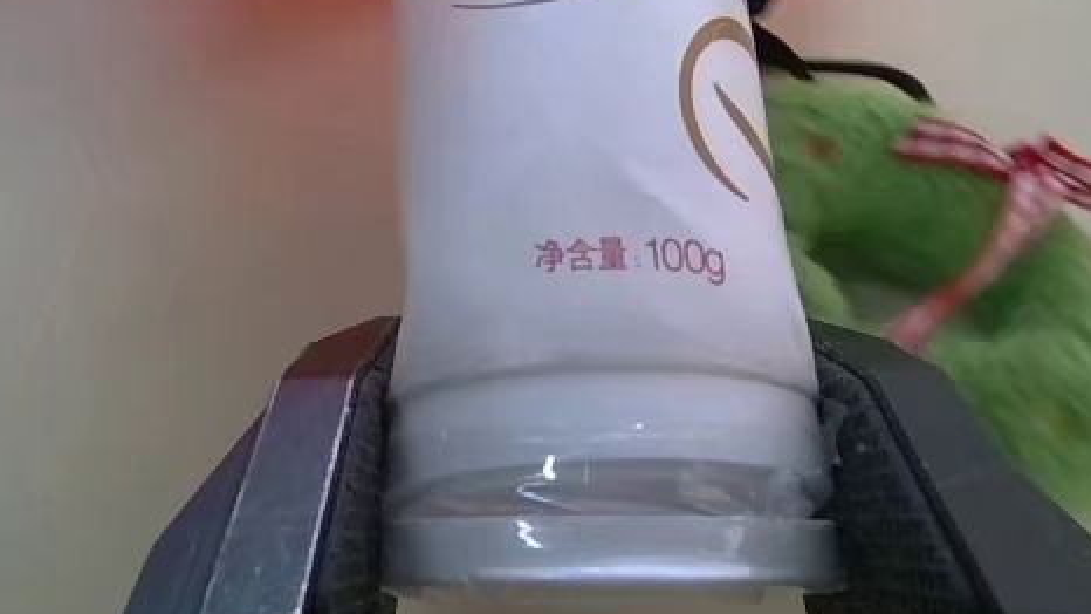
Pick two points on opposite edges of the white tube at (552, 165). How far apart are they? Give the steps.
Actual size ≈ 3.7 cm
Endpoints: (401, 167), (771, 163)
Apparent size = sqrt((771 - 401)^2 + (167 - 163)^2) = 370 px
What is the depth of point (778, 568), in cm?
6.9
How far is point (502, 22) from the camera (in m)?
0.091
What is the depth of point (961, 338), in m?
0.137
